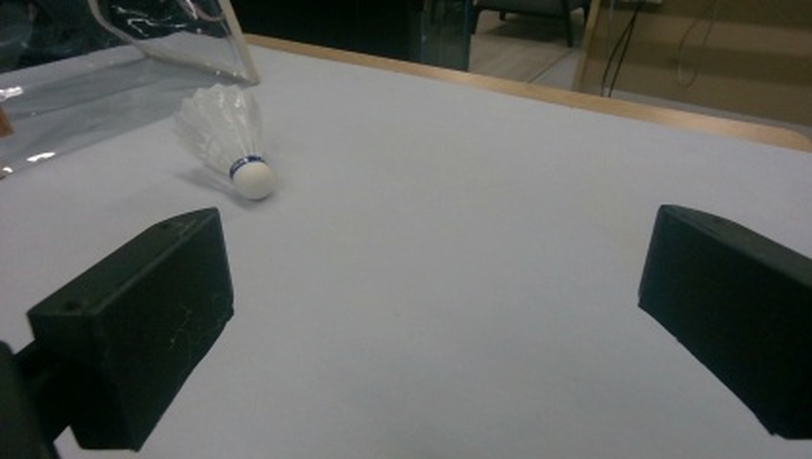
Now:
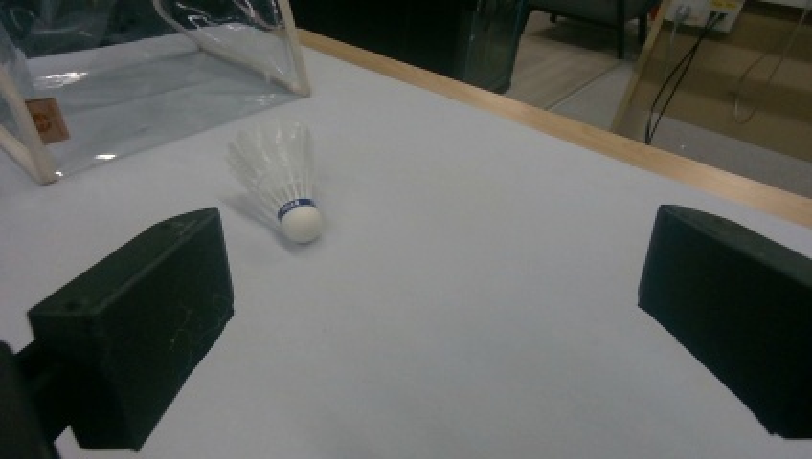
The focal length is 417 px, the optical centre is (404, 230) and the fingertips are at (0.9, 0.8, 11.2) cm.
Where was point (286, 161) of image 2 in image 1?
[231, 123]
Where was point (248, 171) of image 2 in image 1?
[195, 137]
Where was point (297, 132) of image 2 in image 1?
[242, 99]
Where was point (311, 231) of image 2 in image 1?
[264, 187]
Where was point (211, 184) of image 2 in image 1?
[165, 164]
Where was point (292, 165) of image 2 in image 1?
[238, 126]
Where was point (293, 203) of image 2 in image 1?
[243, 160]
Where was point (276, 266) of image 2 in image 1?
[232, 223]
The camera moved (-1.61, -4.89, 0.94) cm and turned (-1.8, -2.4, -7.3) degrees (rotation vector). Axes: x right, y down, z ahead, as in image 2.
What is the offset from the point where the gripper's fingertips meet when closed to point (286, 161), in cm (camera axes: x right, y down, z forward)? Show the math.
Match in image 1: (231, 123)
Lens distortion: small
Corrected for the turn = (231, 123) rotated by (1.8, 2.4, 7.3) degrees = (265, 91)
Parallax in y = 91 − 161 = -70 px
Pixels from centre = 91 − 230 = -139 px
Depth = (focal length × move down − pixels from centre × move ahead) / parallax = (417 × (-4.89) − (-139) × 0.94) / (-70) = (-2039.13 − (-130.66)) / (-70) = -1908.47 / (-70) = 27.3 cm
Right of the camera = (x − centre x) × depth / focal length = (286 − 404) × 27.3 / 417 = -7.7 cm
Down from the camera = (y − centre y) × depth / focal length = (161 − 230) × 27.3 / 417 = -4.5 cm
From the fingertips = (right, down, depth) − fingertips = (-7.7, -4.5, 27.3) − (0.9, 0.8, 11.2) = (-8.6, -5.3, 16.1) cm
Between the fingers? no
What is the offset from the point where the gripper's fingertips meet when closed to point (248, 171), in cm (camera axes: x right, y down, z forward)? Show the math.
Match in image 1: (195, 137)
Lens distortion: small
Corrected for the turn = (195, 137) rotated by (1.8, 2.4, 7.3) degrees = (229, 101)
Parallax in y = 101 − 171 = -70 px
Pixels from centre = 101 − 230 = -129 px
Depth = (focal length × move down − pixels from centre × move ahead) / parallax = (417 × (-4.89) − (-129) × 0.94) / (-70) = (-2039.13 − (-121.26)) / (-70) = -1917.87 / (-70) = 27.4 cm
Right of the camera = (x − centre x) × depth / focal length = (248 − 404) × 27.4 / 417 = -10.3 cm
Down from the camera = (y − centre y) × depth / focal length = (171 − 230) × 27.4 / 417 = -3.9 cm
From the fingertips = (right, down, depth) − fingertips = (-10.3, -3.9, 27.4) − (0.9, 0.8, 11.2) = (-11.2, -4.7, 16.2) cm
Between the fingers? no
